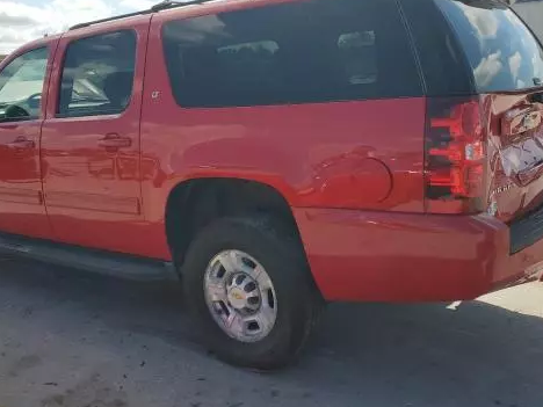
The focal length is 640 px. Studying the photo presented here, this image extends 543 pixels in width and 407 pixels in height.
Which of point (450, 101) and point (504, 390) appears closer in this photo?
point (450, 101)

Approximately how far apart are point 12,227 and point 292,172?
2657mm

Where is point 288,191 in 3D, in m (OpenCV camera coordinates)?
(0.08, -0.06, 3.09)

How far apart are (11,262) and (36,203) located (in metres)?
1.49

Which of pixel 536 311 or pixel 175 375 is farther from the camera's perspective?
pixel 536 311

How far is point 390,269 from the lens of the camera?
2.92m

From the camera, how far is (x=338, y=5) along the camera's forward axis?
9.95 feet

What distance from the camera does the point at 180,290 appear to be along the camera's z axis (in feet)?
15.8

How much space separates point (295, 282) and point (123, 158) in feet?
4.23

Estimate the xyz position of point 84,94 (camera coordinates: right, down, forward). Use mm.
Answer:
(-1221, -711, 4122)

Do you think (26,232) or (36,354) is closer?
(36,354)

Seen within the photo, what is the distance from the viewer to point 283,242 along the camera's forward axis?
3221 millimetres

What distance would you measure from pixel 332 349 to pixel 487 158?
151cm

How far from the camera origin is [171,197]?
11.8 feet

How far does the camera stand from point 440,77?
275 centimetres

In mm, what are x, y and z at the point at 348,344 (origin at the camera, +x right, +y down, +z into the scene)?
(445, 820, 3807)

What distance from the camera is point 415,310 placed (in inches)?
170

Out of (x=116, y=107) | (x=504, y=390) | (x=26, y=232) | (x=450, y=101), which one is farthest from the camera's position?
(x=26, y=232)

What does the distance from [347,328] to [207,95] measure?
169 cm

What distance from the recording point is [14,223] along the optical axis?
15.3ft

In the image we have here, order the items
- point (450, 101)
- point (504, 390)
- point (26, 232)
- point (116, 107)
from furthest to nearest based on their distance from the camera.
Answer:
point (26, 232), point (116, 107), point (504, 390), point (450, 101)

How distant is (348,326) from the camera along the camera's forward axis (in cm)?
408

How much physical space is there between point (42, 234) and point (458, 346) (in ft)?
9.36
